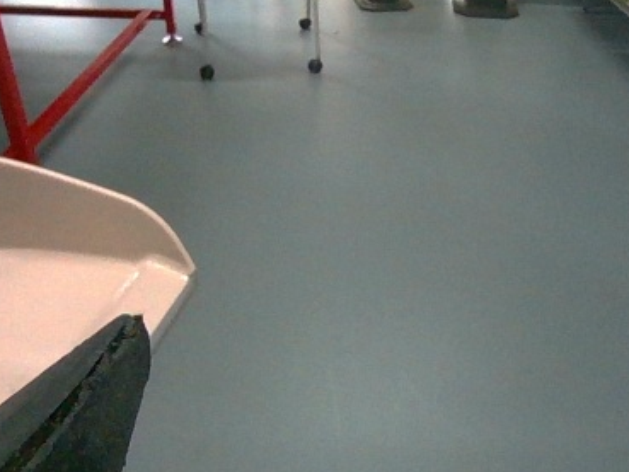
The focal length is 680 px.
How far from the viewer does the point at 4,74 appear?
1725 millimetres

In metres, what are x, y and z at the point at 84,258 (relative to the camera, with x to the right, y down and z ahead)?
(-0.099, 0.009, 0.305)

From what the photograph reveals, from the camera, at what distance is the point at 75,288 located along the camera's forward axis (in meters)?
0.296

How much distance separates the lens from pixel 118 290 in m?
0.293

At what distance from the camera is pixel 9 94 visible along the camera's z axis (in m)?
1.762

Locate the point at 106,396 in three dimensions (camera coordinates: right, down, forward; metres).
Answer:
(-0.026, 0.020, 0.089)

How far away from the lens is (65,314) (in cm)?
28.7

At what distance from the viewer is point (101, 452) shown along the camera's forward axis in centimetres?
9.0

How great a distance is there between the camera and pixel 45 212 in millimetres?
301

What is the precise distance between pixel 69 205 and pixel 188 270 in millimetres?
59

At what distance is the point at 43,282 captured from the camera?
0.299 meters

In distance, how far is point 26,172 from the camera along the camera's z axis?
11.67 inches

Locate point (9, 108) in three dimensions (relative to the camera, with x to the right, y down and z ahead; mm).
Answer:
(-777, -331, 1786)
